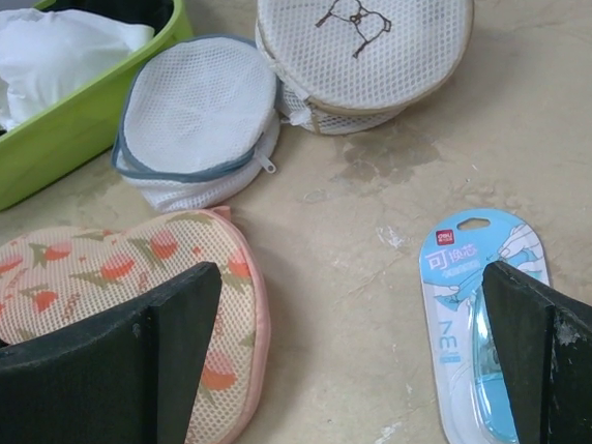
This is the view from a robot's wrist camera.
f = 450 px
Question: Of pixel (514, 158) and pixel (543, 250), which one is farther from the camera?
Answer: pixel (514, 158)

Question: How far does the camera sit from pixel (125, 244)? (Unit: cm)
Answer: 36.0 cm

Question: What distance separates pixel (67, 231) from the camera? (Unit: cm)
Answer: 41.9 cm

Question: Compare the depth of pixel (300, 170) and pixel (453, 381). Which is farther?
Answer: pixel (300, 170)

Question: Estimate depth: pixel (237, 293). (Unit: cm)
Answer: 28.8 cm

